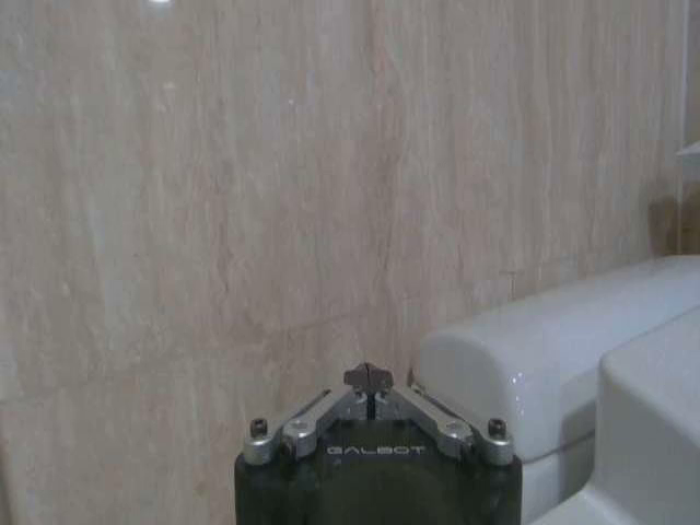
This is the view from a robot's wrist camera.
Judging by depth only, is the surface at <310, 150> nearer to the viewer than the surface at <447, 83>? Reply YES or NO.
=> YES
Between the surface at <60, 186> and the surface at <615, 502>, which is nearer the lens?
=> the surface at <615, 502>
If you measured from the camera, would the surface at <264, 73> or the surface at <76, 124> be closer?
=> the surface at <76, 124>
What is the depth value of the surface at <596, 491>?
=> 243 millimetres
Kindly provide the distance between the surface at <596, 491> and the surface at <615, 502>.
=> 12 millimetres
